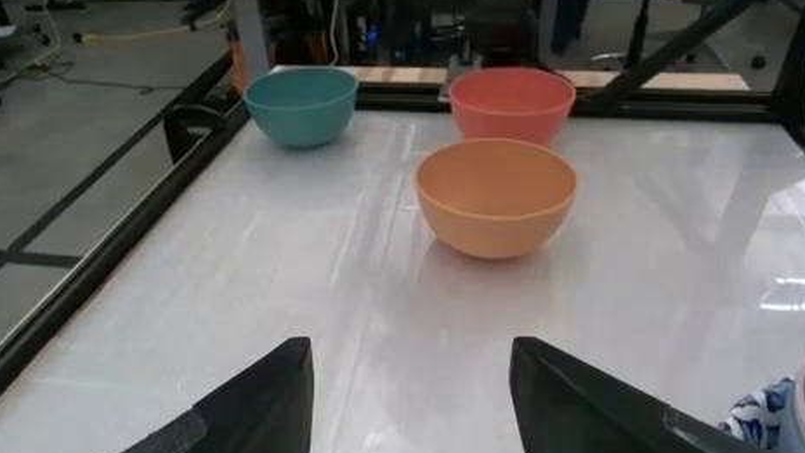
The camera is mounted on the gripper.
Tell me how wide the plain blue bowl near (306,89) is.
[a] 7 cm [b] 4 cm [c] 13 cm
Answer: [c] 13 cm
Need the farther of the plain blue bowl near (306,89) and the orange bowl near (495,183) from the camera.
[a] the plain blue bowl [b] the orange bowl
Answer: [a] the plain blue bowl
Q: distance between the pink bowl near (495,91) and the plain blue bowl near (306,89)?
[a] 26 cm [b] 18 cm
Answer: [a] 26 cm
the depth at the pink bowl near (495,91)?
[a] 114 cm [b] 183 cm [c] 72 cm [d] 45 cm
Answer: [c] 72 cm
